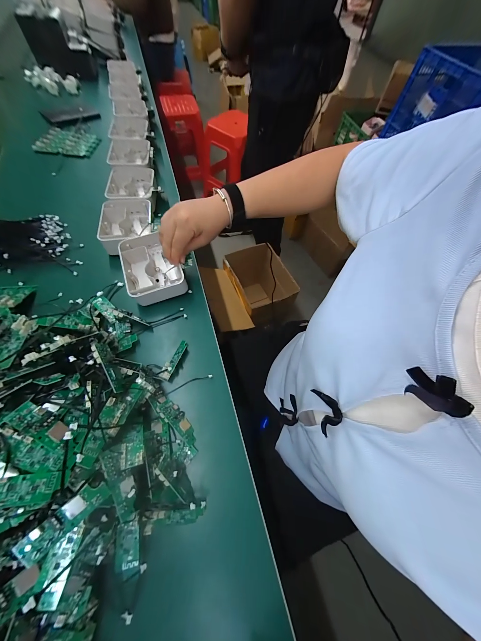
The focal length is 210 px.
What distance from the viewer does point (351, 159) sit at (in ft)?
1.021

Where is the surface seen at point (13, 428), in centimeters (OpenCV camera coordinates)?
(-21.9, 10.4, 20.4)

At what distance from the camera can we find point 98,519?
0.688ft

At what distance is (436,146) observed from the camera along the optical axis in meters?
0.201

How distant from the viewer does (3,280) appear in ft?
1.290

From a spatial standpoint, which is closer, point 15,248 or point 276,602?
point 276,602

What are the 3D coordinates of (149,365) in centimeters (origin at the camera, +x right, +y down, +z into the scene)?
(-14.6, 7.2, 34.2)

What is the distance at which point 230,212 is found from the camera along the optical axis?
1.168ft

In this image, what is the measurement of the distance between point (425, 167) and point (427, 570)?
0.349m

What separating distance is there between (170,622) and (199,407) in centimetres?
23.6

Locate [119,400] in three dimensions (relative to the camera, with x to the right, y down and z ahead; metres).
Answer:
(-0.155, 0.103, 0.272)

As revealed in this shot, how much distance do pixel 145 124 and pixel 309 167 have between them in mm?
630

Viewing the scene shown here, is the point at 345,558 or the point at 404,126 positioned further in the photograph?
the point at 404,126

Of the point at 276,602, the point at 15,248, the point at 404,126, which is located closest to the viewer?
the point at 276,602

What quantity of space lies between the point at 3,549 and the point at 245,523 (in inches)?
14.32

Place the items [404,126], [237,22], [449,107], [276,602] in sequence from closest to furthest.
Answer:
[276,602]
[237,22]
[449,107]
[404,126]

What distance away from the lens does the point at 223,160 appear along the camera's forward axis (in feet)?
4.890

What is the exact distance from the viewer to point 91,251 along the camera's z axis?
0.457m

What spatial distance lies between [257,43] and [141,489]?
1083mm

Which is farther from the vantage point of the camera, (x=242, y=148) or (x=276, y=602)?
(x=242, y=148)

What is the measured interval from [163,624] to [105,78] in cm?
152.9

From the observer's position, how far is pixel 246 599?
0.942ft

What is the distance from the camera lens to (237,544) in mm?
372
